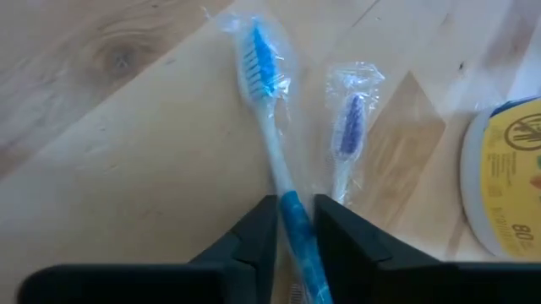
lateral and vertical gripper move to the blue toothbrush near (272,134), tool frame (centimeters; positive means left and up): +1.0, +2.5
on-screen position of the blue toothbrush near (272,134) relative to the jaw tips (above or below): above
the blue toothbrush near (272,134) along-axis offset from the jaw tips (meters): 0.010
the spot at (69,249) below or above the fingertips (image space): below
